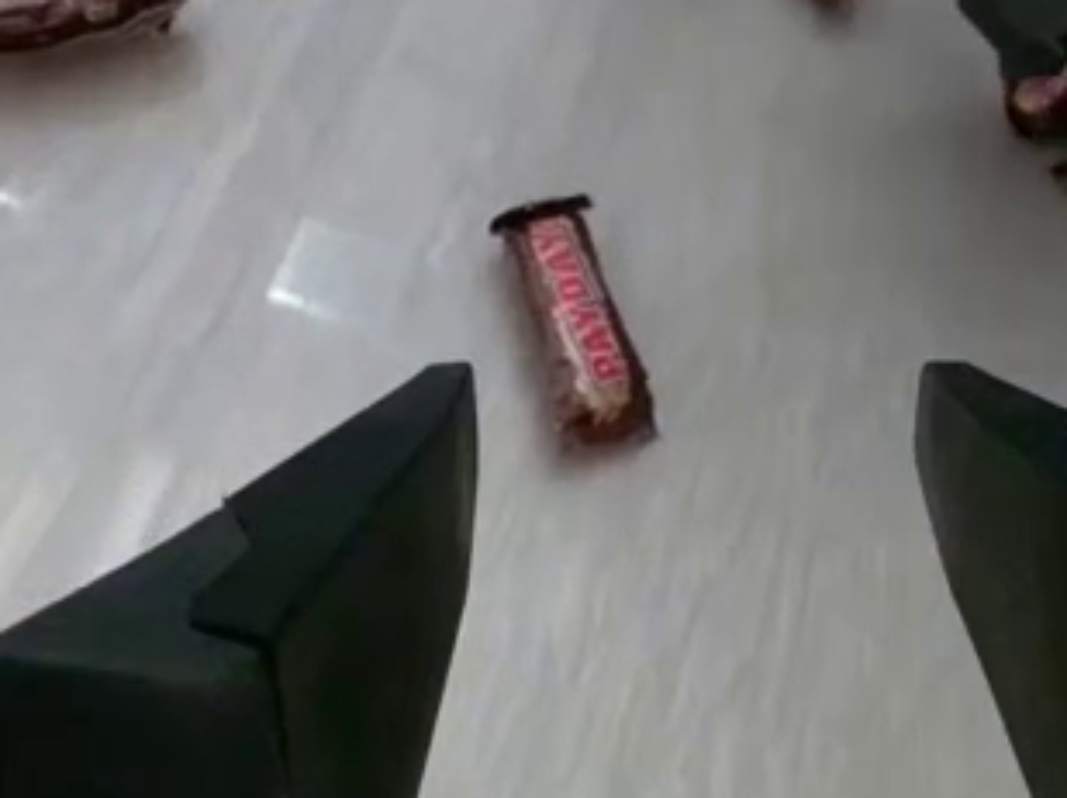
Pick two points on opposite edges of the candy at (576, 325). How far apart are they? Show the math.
True size ≈ 8.6 cm
Edges: (535, 201), (615, 444)
Size in the image = √((615 − 535)² + (444 − 201)²) = 256 px
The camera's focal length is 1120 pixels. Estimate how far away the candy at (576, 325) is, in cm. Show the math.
Depth = focal length × true size ÷ size in the image = 1120 × 8.6 ÷ 256 = 37.6 cm
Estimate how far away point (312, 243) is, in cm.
36.3
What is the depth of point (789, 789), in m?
0.320
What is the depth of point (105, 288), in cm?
33.1
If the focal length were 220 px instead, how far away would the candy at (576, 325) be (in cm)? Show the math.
Depth = focal length × true size ÷ size in the image = 220 × 8.6 ÷ 256 = 7.4 cm
